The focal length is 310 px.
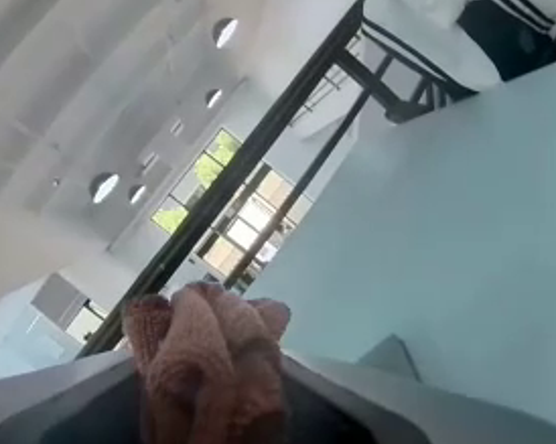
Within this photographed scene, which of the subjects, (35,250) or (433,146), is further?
(35,250)

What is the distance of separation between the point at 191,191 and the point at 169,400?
277.38 inches

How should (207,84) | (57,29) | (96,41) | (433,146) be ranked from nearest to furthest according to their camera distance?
(433,146)
(57,29)
(96,41)
(207,84)

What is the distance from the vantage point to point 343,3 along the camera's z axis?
3.938m

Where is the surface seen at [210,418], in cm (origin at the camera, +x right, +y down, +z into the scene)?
(-1.6, 5.3, 7.3)

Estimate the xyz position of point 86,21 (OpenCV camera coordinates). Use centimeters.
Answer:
(-230.7, -254.5, 287.6)

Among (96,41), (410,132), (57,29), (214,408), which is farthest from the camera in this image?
(96,41)

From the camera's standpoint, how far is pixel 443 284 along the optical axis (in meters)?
0.360

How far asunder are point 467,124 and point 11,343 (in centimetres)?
660.5

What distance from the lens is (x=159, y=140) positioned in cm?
643.9

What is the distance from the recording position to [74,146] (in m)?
4.309

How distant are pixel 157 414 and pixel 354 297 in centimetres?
45.2

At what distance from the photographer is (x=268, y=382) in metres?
0.084

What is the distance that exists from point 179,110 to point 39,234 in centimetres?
405.8

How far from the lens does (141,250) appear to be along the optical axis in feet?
20.451

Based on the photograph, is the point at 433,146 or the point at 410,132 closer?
the point at 433,146

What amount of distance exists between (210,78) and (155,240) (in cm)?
387.0

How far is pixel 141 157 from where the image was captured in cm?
632.9

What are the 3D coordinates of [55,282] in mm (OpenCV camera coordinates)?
(-3751, 1129, 4357)

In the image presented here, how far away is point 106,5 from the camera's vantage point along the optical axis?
2.965 m

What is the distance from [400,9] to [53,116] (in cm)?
471.0

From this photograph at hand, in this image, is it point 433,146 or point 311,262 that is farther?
point 311,262

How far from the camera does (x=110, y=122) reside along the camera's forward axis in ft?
15.942
